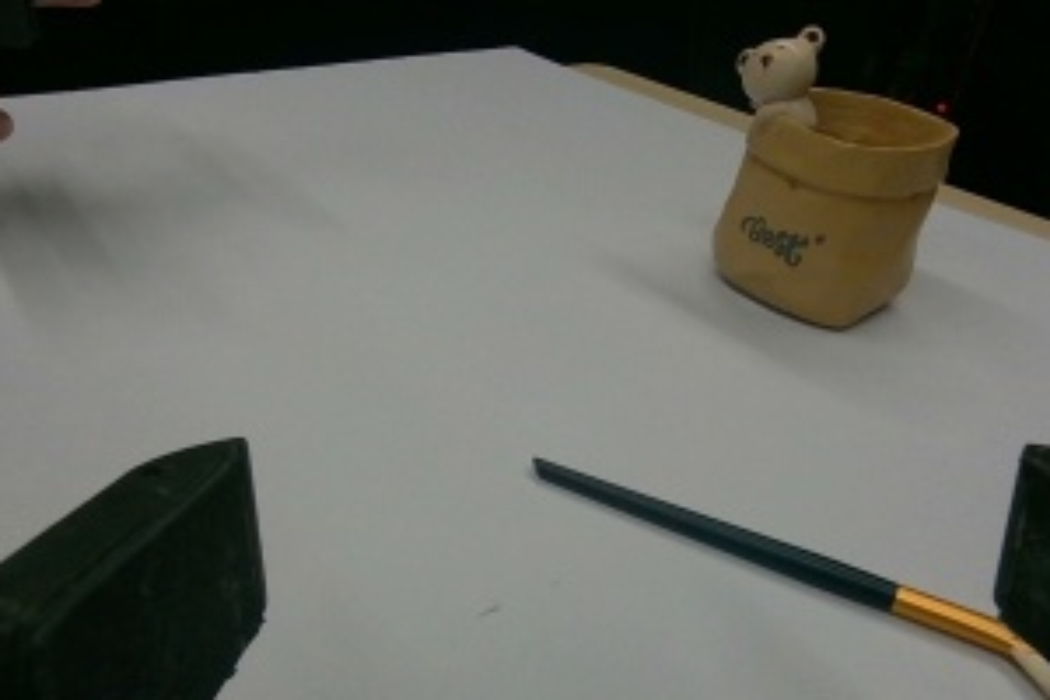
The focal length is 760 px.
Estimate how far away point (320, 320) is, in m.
0.303
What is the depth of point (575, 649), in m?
0.186
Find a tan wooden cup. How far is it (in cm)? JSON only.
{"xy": [827, 201], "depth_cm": 28.8}
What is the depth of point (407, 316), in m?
0.310
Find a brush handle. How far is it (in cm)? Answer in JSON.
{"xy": [806, 568], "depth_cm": 20.6}
